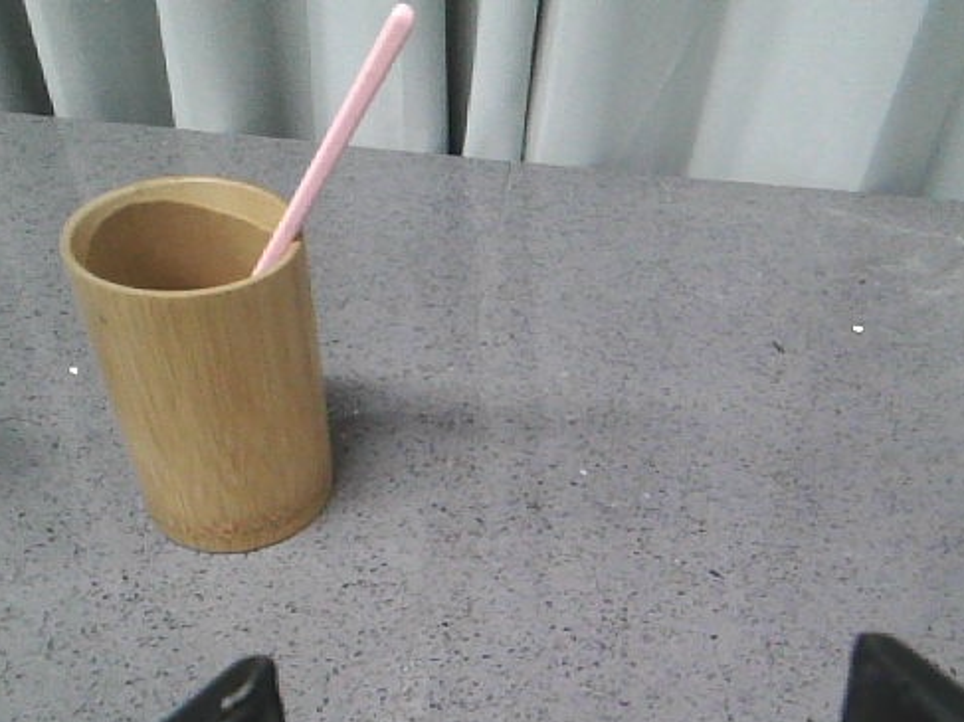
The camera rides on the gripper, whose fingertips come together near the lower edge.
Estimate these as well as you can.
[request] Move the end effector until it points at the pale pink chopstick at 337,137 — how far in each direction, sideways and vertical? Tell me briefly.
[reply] 7.7 centimetres left and 5.5 centimetres up, then it's aligned.
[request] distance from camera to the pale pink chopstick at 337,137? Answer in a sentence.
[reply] The depth is 31.9 centimetres.
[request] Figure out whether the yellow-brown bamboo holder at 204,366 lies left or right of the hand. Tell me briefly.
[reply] Going by the photo, left.
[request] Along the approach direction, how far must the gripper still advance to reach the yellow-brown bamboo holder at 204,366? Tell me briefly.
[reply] 22.5 centimetres in the pointing direction.
